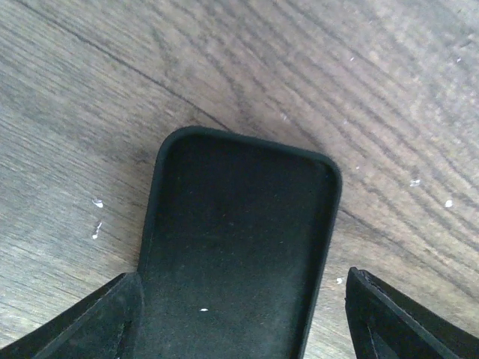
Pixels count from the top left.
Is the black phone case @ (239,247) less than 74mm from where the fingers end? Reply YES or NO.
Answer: YES
